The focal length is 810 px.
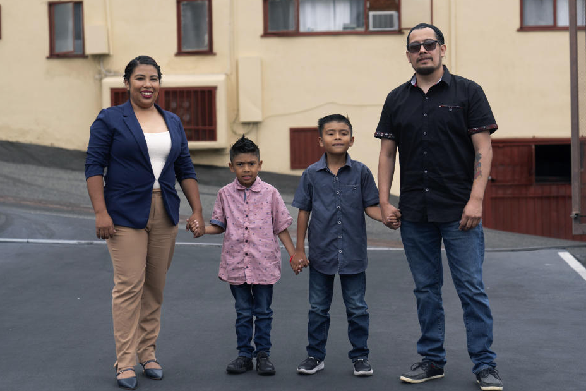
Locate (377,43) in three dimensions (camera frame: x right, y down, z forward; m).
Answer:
(1.94, -3.46, 18.41)

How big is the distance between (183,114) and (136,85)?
13.9 m

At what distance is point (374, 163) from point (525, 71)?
399cm

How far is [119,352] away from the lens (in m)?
4.81

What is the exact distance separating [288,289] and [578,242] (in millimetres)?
6256

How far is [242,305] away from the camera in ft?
16.7

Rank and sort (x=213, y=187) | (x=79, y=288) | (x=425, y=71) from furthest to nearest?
(x=213, y=187) > (x=79, y=288) > (x=425, y=71)

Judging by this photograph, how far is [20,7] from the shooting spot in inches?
750

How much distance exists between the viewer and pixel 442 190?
4.72m

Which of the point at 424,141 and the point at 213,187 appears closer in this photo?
the point at 424,141

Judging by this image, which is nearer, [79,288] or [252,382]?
[252,382]

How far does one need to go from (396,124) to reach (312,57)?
1392 centimetres

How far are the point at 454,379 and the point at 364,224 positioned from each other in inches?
43.0

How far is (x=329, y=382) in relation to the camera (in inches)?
190

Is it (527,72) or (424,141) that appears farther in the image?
(527,72)

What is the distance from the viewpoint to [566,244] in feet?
39.4

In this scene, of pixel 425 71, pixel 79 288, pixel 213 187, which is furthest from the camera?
pixel 213 187

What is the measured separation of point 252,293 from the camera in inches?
204

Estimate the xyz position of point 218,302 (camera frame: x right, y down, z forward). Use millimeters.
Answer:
(-680, 984, 7398)

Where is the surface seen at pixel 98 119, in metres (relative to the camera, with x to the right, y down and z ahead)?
(-1.16, -0.45, 4.80)

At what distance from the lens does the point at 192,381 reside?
192 inches

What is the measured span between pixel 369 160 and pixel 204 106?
4.00 metres

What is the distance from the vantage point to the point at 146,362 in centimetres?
501
